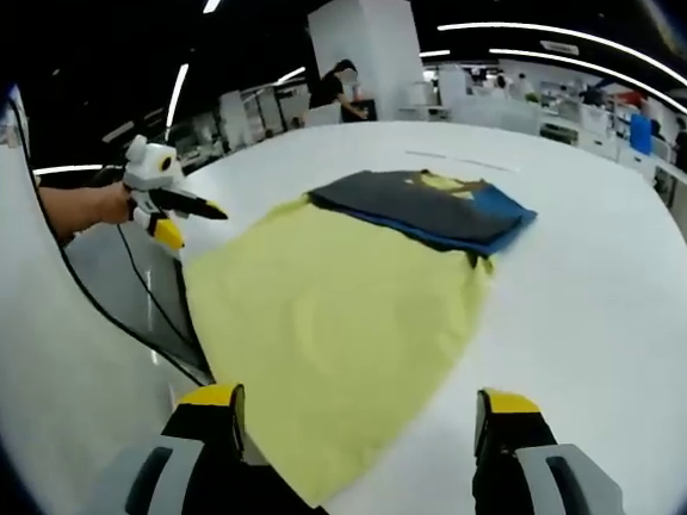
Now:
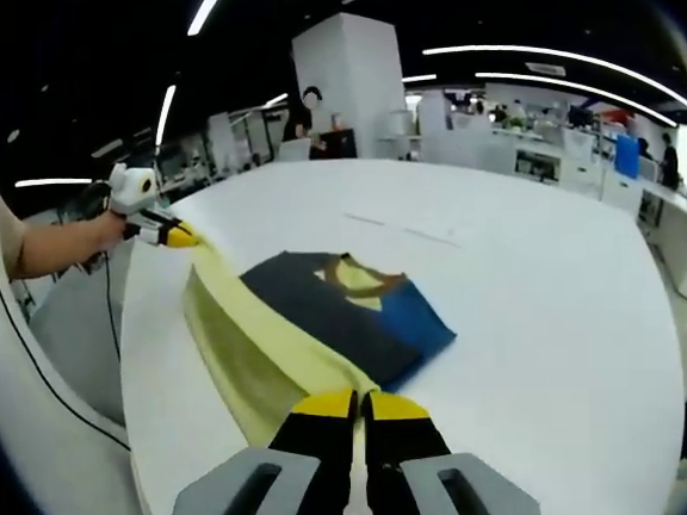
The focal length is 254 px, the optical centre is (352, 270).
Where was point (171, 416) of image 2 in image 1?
[280, 297]
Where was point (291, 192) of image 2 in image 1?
[337, 143]
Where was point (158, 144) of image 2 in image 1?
[168, 125]
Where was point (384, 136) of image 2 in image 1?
[405, 106]
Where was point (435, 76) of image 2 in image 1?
[449, 52]
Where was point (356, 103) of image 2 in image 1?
[376, 75]
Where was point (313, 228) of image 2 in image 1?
[378, 160]
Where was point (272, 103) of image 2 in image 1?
[284, 79]
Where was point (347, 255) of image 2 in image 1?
[426, 171]
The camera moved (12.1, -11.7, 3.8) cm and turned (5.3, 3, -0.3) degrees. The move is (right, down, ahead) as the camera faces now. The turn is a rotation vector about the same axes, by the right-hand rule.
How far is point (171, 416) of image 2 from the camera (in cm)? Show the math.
Match in image 1: (280, 297)
Lens distortion: too large to triangulate
Depth ≈ 19.5 cm
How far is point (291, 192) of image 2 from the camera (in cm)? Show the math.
Match in image 1: (337, 143)
Lens distortion: too large to triangulate
Depth ≈ 87.2 cm
